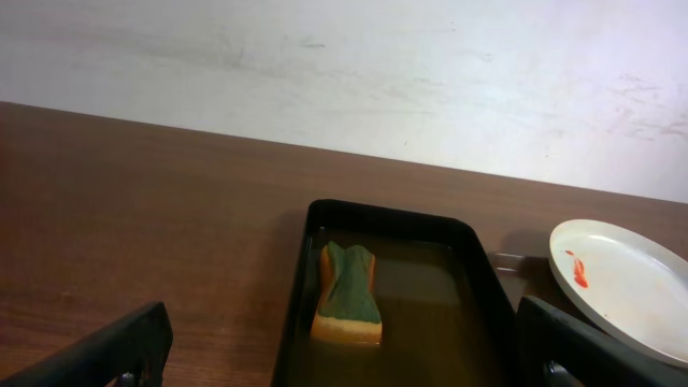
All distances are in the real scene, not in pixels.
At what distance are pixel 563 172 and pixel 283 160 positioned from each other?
1.715ft

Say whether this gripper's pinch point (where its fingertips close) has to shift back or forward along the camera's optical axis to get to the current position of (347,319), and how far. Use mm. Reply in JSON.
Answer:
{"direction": "forward", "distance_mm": 177}

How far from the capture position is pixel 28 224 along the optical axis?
342 mm

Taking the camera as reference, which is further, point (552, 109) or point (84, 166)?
point (552, 109)

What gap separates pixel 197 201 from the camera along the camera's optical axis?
422 mm

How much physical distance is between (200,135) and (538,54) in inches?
22.34

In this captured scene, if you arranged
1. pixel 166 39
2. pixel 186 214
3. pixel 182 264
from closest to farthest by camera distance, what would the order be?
pixel 182 264, pixel 186 214, pixel 166 39

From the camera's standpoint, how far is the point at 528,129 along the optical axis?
61.4cm

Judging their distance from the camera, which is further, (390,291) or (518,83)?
(518,83)

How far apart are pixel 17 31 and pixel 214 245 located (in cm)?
49.9

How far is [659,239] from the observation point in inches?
21.20

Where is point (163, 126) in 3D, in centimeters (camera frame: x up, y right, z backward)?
(11.8, -31.2, -59.7)

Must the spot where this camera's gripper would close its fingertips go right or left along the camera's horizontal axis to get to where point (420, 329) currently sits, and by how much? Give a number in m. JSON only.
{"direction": "right", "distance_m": 0.068}

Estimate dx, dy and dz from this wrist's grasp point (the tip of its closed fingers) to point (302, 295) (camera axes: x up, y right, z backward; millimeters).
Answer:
(-57, -37, -220)

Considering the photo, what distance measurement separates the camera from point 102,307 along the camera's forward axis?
275 mm

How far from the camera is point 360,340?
277 mm

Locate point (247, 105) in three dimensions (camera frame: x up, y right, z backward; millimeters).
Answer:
(149, -164, -586)

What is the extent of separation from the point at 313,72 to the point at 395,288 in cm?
37.5

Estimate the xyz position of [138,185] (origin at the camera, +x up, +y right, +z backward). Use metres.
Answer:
(0.011, -0.257, -0.430)

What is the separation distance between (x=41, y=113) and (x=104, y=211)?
326mm

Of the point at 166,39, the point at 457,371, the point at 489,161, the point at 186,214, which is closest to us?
the point at 457,371

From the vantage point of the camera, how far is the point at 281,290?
1.060ft

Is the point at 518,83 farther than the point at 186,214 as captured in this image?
Yes

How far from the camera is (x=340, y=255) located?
1.095ft

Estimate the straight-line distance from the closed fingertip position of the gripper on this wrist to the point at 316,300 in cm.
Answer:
22.8

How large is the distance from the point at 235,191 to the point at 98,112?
33.6cm

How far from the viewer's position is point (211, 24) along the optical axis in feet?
1.724
